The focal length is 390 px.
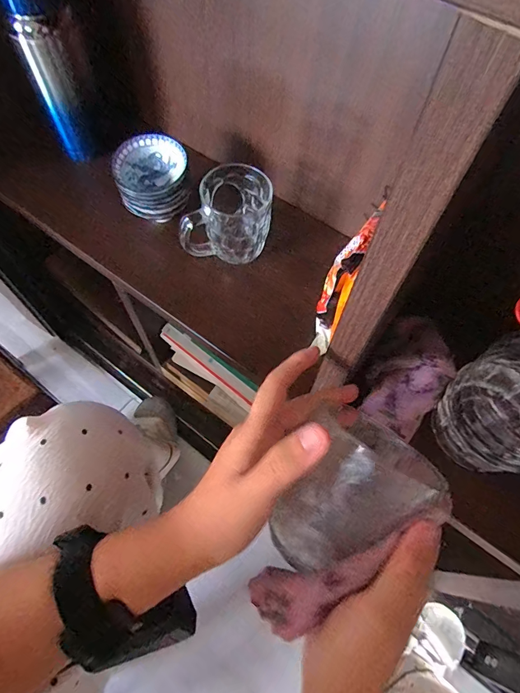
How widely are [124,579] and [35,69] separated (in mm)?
543

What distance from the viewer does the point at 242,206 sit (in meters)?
0.465

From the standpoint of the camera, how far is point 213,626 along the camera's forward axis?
2.132ft

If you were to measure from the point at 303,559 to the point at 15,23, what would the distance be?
573mm

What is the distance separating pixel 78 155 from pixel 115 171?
0.174m

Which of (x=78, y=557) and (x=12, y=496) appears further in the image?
(x=12, y=496)

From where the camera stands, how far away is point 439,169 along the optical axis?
13.4 centimetres

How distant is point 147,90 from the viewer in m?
0.538

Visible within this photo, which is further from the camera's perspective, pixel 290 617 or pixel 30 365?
pixel 30 365

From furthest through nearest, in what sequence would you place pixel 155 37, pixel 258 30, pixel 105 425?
1. pixel 155 37
2. pixel 258 30
3. pixel 105 425

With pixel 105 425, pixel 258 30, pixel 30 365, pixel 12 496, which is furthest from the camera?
pixel 30 365

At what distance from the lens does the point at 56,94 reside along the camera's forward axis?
0.489 meters

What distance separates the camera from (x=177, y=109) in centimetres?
54.0

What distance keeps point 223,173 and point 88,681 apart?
1.574ft

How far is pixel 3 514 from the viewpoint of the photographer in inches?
9.98

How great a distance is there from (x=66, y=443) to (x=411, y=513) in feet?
0.760

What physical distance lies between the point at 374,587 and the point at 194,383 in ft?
1.541

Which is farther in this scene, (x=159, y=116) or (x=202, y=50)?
(x=159, y=116)

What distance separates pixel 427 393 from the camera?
1.191 feet

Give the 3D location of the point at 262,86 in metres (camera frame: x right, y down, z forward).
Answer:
(0.003, -0.287, 0.428)

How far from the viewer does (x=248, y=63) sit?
1.371 ft

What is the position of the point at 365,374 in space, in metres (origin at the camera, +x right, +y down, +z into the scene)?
(0.106, 0.029, 0.392)

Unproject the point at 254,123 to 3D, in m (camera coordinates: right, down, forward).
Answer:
(-0.007, -0.273, 0.476)
